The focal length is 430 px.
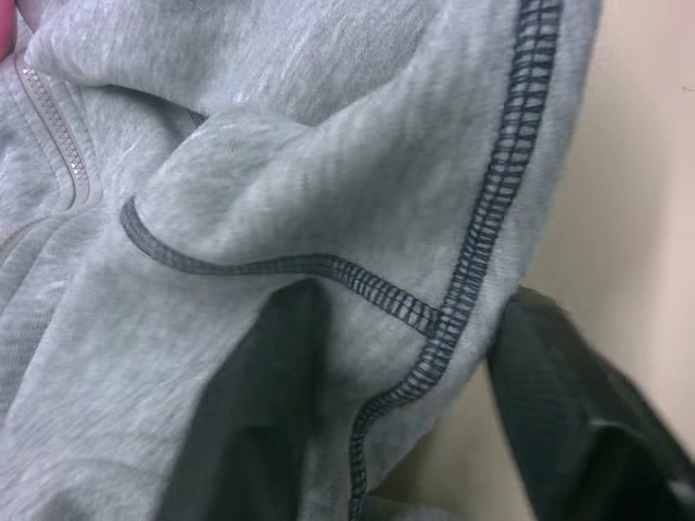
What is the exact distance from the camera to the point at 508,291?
79mm

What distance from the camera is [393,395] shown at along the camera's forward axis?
87mm

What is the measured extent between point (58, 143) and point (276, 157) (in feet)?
0.335

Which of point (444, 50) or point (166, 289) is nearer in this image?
point (444, 50)

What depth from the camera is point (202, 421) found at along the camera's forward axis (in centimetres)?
6.4

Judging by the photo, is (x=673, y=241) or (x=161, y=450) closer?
(x=161, y=450)

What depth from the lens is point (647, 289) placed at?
0.404ft

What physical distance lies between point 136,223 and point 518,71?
0.270ft

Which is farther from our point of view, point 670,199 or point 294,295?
point 670,199

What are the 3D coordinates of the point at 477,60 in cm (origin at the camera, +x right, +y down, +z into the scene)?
(2.1, -3.3, 6.9)

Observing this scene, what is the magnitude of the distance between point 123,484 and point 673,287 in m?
0.145

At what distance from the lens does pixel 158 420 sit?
89 mm

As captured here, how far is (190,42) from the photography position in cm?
11.6

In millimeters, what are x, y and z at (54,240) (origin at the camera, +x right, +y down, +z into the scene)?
(-82, -6, 118)

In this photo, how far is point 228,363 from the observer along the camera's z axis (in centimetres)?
7.1

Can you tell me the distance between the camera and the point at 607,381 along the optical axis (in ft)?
0.212

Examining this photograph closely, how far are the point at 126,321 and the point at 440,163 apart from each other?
3.16 inches

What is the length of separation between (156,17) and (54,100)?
59 millimetres

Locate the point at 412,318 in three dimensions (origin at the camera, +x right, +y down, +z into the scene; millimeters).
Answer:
(13, 11, 85)

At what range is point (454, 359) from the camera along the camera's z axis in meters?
0.082
